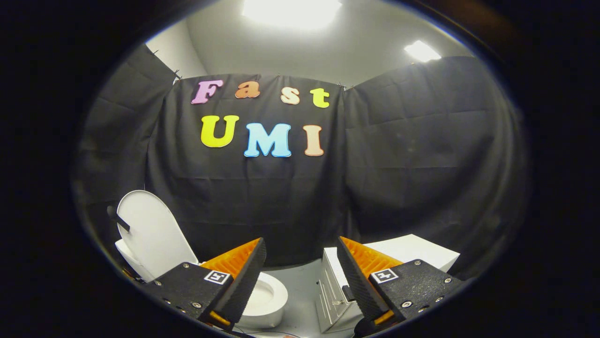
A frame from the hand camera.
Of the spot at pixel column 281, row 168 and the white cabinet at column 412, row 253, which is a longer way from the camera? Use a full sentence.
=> Between the white cabinet at column 412, row 253 and the spot at pixel column 281, row 168, the one that lies farther from the camera is the spot at pixel column 281, row 168.
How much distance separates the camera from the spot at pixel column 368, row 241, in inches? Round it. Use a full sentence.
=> Seen from the camera, the spot at pixel column 368, row 241 lies at a depth of 39 inches.
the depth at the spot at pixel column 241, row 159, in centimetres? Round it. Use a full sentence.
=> The camera is separated from the spot at pixel column 241, row 159 by 110 centimetres.
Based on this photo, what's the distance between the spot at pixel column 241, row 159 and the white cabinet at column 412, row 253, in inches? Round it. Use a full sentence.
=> The spot at pixel column 241, row 159 and the white cabinet at column 412, row 253 are 49 inches apart.
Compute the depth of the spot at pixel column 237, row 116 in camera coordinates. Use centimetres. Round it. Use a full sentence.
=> The spot at pixel column 237, row 116 appears at a camera distance of 113 centimetres.
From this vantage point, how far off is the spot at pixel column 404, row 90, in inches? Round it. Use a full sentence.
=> From the viewpoint of this photo, the spot at pixel column 404, row 90 is 31 inches away.
